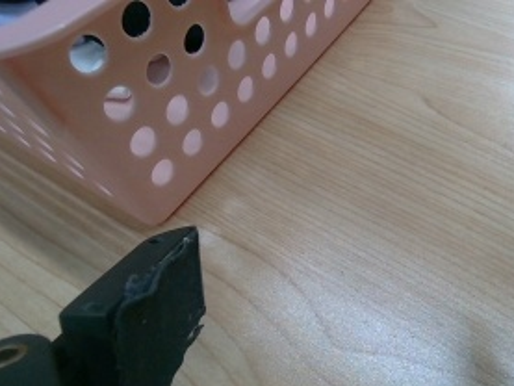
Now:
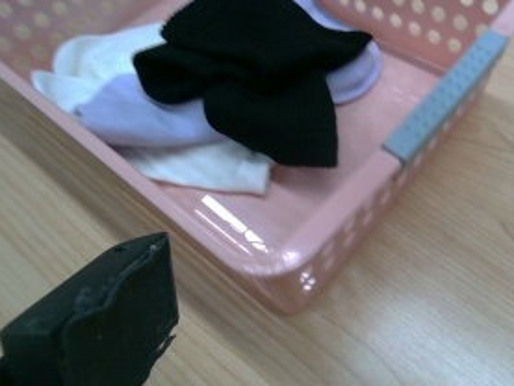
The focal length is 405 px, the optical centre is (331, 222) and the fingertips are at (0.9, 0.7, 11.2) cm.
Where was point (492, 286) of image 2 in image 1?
[417, 166]
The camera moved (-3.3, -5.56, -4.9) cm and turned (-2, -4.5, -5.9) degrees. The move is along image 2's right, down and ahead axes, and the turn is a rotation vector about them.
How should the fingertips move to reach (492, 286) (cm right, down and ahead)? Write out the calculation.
Match in image 1: (417, 166)
Lens distortion: small
With the camera's turn undone = (417, 166) rotated by (2, 4.5, 5.9) degrees = (458, 161)
Parallax in y = 161 - 286 = -125 px
Pixels from centre = 161 - 222 = -61 px
Depth = (focal length * move down - pixels from centre * move ahead) / parallax = (405 * (-5.56) - (-61) * (-4.9)) / (-125) = (-2251.8 - 298.9) / (-125) = -2550.7 / (-125) = 20.4 cm
Right of the camera = (x - centre x) * depth / focal length = (492 - 331) * 20.4 / 405 = 8.1 cm
Down from the camera = (y - centre y) * depth / focal length = (286 - 222) * 20.4 / 405 = 3.2 cm
Offset = (right, down, depth) - fingertips = (8.1, 3.2, 20.4) - (0.9, 0.7, 11.2) = (7.2, 2.5, 9.2) cm
Between the fingers? no
